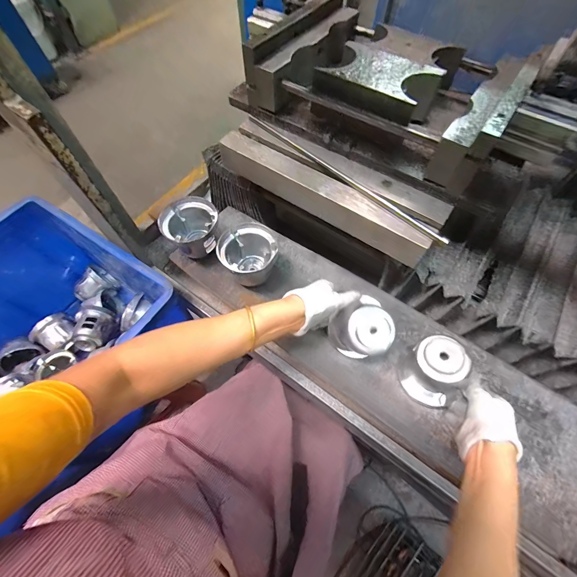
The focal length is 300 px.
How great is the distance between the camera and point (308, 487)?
1.698 ft

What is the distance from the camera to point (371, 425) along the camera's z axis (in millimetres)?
457

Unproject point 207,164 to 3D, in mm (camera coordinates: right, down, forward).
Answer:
(-149, -229, 546)

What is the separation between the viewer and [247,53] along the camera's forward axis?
1.298 ft

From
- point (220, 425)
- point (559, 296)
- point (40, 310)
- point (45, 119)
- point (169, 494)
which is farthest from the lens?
point (40, 310)

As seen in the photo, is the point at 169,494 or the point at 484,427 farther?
the point at 169,494

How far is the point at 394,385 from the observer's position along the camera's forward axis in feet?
1.419

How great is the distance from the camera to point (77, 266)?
2.391 feet

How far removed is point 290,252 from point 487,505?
16.86 inches

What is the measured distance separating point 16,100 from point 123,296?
52.5cm

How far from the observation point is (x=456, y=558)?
11.01 inches

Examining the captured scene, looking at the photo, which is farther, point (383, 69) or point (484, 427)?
point (383, 69)

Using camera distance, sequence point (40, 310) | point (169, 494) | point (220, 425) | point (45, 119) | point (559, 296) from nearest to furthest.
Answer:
point (45, 119)
point (169, 494)
point (559, 296)
point (220, 425)
point (40, 310)

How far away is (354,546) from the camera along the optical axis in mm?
842

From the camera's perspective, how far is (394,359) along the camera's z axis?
452mm

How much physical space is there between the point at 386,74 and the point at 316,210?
18.8 centimetres

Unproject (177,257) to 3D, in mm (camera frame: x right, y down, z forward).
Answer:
(-203, -58, 543)

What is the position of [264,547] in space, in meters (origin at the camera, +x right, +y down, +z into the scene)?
(-0.033, 0.361, 0.411)

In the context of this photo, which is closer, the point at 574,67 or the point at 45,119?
the point at 45,119

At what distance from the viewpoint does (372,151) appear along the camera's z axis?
1.347ft

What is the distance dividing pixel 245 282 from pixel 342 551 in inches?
33.65

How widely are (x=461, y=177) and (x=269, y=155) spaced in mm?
254

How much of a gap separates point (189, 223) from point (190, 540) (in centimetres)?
45.2
